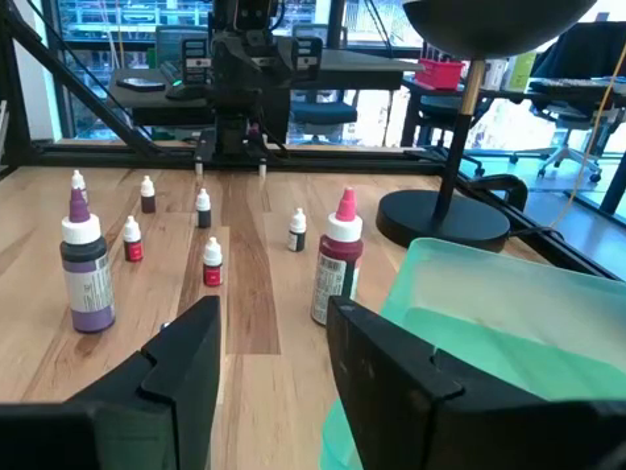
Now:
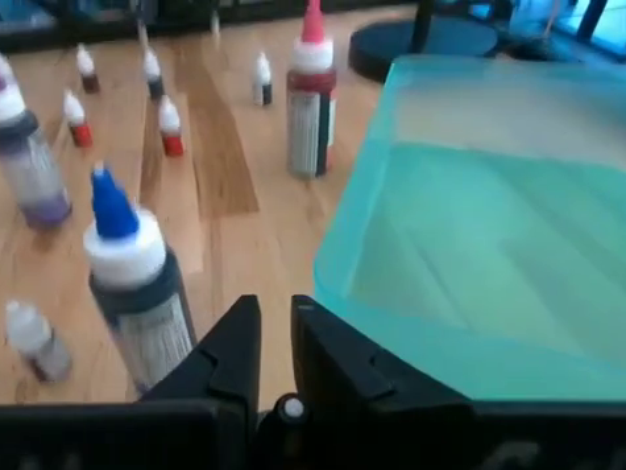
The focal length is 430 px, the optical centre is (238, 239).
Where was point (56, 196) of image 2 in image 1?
[105, 308]
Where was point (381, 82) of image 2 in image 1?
[404, 249]
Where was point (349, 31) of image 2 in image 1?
[379, 194]
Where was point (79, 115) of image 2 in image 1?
[136, 236]
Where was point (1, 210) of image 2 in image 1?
[54, 310]
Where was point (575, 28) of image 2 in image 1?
[597, 202]
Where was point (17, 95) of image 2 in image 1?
[97, 223]
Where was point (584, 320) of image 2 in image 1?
out of view
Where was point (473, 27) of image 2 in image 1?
[489, 210]
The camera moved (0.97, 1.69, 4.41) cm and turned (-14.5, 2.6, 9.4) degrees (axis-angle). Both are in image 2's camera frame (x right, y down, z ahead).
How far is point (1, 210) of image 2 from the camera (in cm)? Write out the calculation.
In image 1: (54, 310)
Lens distortion: small
With the camera's turn undone = (54, 310) rotated by (14.5, -2.6, -9.4) degrees = (39, 232)
Parallax in x = 39 − 1 = 38 px
Pixels from centre = 39 − 238 = -199 px
Depth = (focal length × move right − pixels from centre × move ahead) ÷ parallax = (430 × 0.97 − (-199) × 4.41) ÷ 38 = (417.1 − (-877.59)) ÷ 38 = 1294.69 ÷ 38 = 34.1 cm
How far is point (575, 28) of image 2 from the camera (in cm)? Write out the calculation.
In image 1: (597, 202)
Lens distortion: small
With the camera's turn undone = (597, 202) rotated by (14.5, -2.6, -9.4) degrees = (569, 31)
Parallax in x = 569 − 575 = -6 px, too small to triangulate
Estimated depth ≈ 276.7 cm
